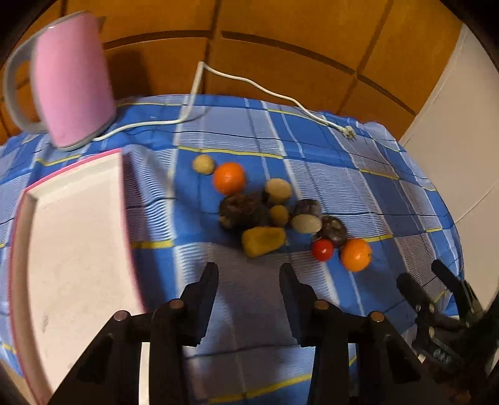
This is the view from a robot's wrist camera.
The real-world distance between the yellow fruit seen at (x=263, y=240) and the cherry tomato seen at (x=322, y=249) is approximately 7.1 cm.
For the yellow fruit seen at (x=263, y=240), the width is 2.7 cm.
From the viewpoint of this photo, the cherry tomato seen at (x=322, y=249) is 19.6 cm away.
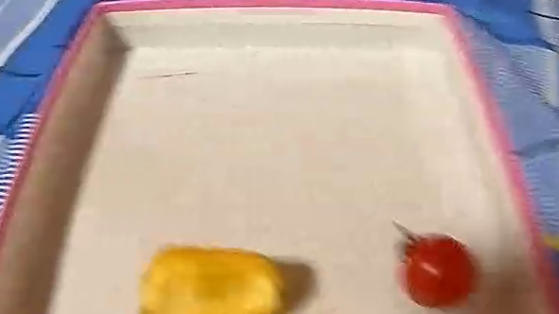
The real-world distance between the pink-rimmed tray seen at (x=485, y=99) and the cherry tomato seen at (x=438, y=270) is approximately 9.2 cm.
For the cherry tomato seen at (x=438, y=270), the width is 2.7 cm.
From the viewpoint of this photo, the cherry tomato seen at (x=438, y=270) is 19.1 cm away.
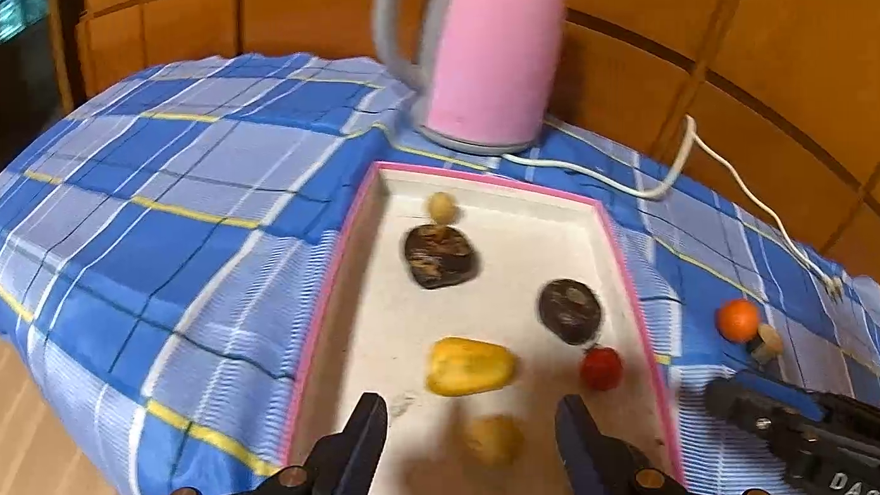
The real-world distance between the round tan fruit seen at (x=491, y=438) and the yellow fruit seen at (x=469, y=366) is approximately 3.7 cm.
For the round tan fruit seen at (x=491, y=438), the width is 2.8 cm.
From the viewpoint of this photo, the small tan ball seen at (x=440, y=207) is 27.8 cm away.
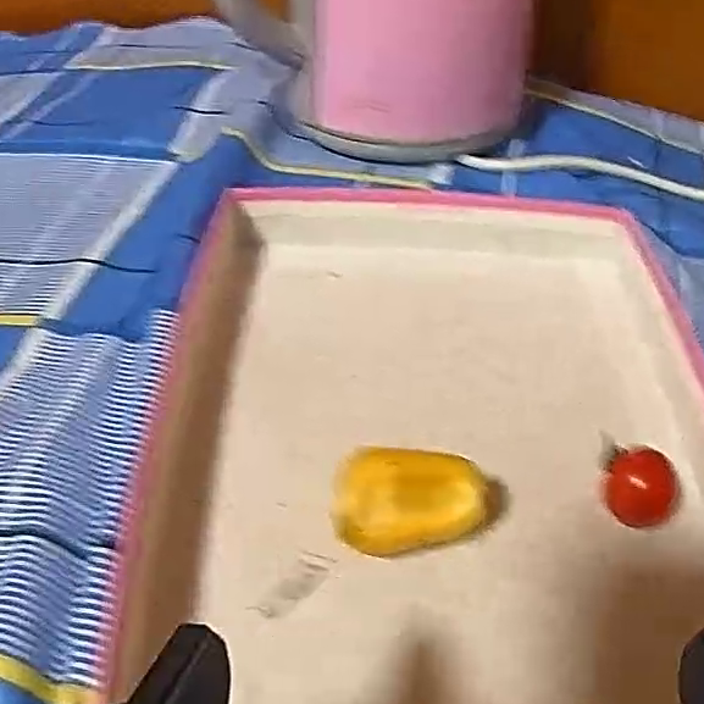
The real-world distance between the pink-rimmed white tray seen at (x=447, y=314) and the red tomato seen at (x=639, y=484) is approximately 12.1 cm.
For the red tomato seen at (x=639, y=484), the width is 2.6 cm.
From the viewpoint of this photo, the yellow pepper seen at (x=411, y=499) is 21.3 cm away.
